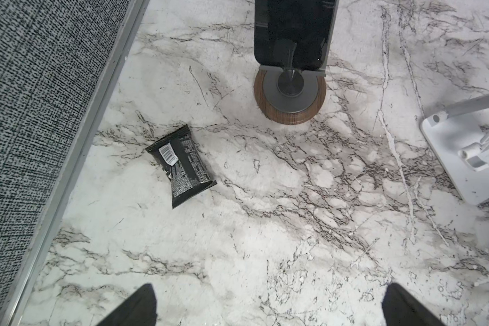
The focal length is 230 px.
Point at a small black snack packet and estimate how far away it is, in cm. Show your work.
Pixel: (175, 152)
Opposite edges: (164, 136), (194, 195)
Size in the image = sqrt((194 - 164)^2 + (195 - 136)^2) = 66 px
Real size: about 7.4 cm
Depth = focal length * real size / size in the image = 230 * 7.4 / 66 = 25.8 cm
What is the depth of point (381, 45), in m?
0.324
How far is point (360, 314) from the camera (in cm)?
25.6
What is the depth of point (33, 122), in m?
0.290
